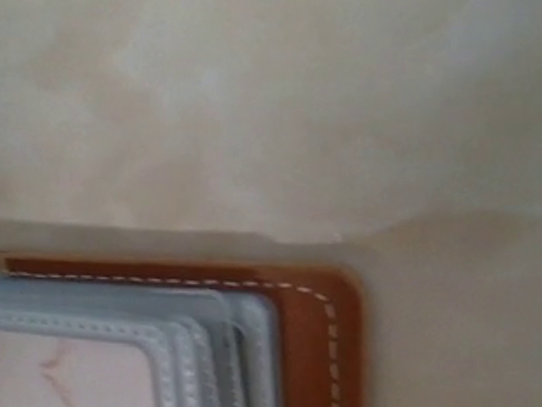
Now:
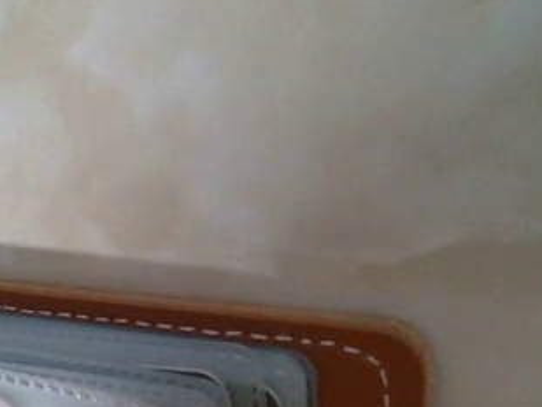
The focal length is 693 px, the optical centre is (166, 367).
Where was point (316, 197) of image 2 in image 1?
[308, 180]
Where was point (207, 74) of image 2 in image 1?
[222, 81]
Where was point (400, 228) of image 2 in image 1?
[375, 205]
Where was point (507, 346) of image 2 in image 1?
[459, 298]
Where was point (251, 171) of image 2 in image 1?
[256, 159]
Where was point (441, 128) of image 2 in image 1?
[405, 125]
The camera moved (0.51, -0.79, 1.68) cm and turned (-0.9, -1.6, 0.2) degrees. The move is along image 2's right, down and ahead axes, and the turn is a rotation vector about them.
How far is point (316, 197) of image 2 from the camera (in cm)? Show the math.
Same point in image 1: (308, 180)
Lens distortion: small
With the camera's turn undone = (308, 180) rotated by (0.9, 1.6, -0.2) degrees = (328, 167)
Parallax in y = 167 - 197 = -30 px
Pixels from centre = 167 - 367 = -200 px
Depth = (focal length × move down - pixels from centre × move ahead) / parallax = (693 × (-0.79) - (-200) × 1.68) / (-30) = (-547.47 - (-336)) / (-30) = -211.47 / (-30) = 7.0 cm
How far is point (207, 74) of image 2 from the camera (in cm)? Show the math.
Same point in image 1: (222, 81)
Lens distortion: small
With the camera's turn undone = (222, 81) rotated by (0.9, 1.6, -0.2) degrees = (241, 67)
Parallax in x = 241 - 207 = 34 px
Pixels from centre = 241 - 166 = 75 px
Depth = (focal length × move right - pixels from centre × move ahead) / parallax = (693 × 0.51 - 75 × 1.68) / 34 = (353.43 - 126) / 34 = 227.43 / 34 = 6.7 cm
